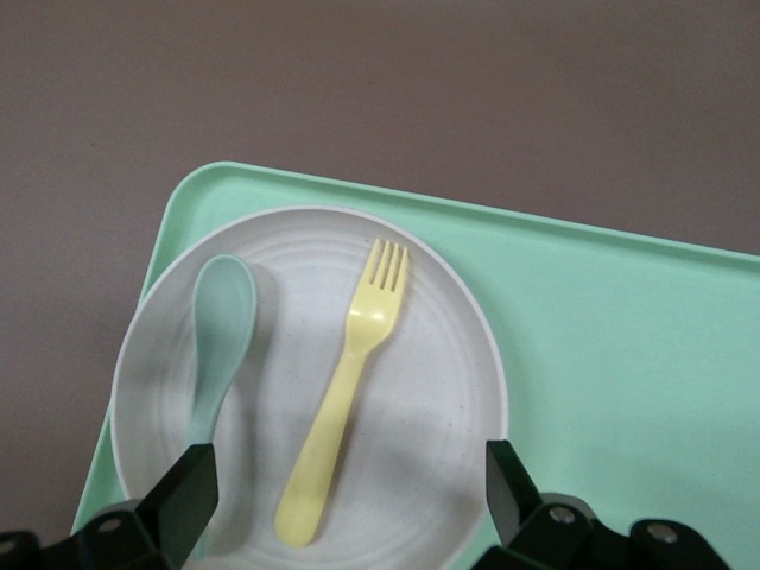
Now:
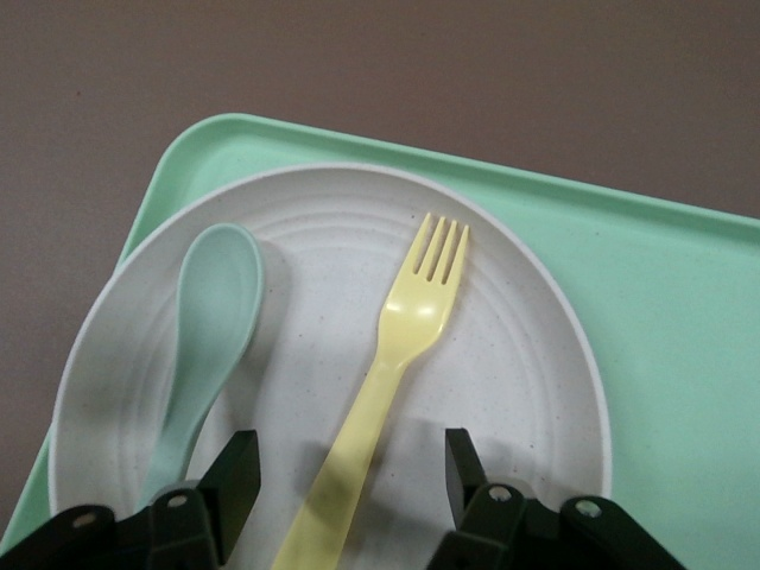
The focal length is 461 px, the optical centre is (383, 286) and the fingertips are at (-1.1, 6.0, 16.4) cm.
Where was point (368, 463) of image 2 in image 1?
[343, 426]
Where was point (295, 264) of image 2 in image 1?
[280, 280]
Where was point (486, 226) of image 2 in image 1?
[420, 250]
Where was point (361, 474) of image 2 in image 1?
[339, 435]
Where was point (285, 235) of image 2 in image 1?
[271, 258]
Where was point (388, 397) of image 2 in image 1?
[355, 378]
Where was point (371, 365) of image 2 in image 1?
[341, 355]
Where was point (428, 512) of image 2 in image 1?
[389, 460]
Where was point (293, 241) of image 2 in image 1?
[278, 262]
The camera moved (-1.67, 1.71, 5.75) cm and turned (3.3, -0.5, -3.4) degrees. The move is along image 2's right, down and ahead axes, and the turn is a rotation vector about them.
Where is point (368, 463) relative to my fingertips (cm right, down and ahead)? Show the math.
In image 1: (343, 426)
Lens distortion: small
Without the rotation = (343, 426) rotated by (-3.3, 0.5, 3.4) degrees = (337, 453)
Disparity in x = 337 − 368 = -31 px
Pixels from centre = 337 − 383 = -46 px
Depth = (focal length × move right − pixels from centre × move ahead) / disparity = (461 × (-1.67) − (-46) × 5.75) / (-31) = (-769.87 − (-264.5)) / (-31) = -505.37 / (-31) = 16.3 cm
Right of the camera = (x − centre x) × depth / focal length = (368 − 383) × 16.3 / 461 = -0.5 cm
Down from the camera = (y − centre y) × depth / focal length = (463 − 286) × 16.3 / 461 = 6.3 cm
Offset = (right, down, depth) − fingertips = (-0.5, 6.3, 16.3) − (-1.1, 6.0, 16.4) = (0.6, 0.3, -0.1) cm
Between the fingers? yes
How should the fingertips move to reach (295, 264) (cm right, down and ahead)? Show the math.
In image 1: (280, 280)
Lens distortion: small
Without the rotation = (280, 280) rotated by (-3.3, 0.5, 3.4) degrees = (284, 301)
Disparity in y = 301 − 264 = 37 px
Pixels from centre = 301 − 286 = 15 px
Depth = (focal length × move down − pixels from centre × move ahead) / disparity = (461 × 1.71 − 15 × 5.75) / 37 = (788.31 − 86.25) / 37 = 702.06 / 37 = 19.0 cm
Right of the camera = (x − centre x) × depth / focal length = (295 − 383) × 19.0 / 461 = -3.6 cm
Down from the camera = (y − centre y) × depth / focal length = (264 − 286) × 19.0 / 461 = -0.9 cm
Offset = (right, down, depth) − fingertips = (-3.6, -0.9, 19.0) − (-1.1, 6.0, 16.4) = (-2.5, -6.9, 2.6) cm
Between the fingers? no
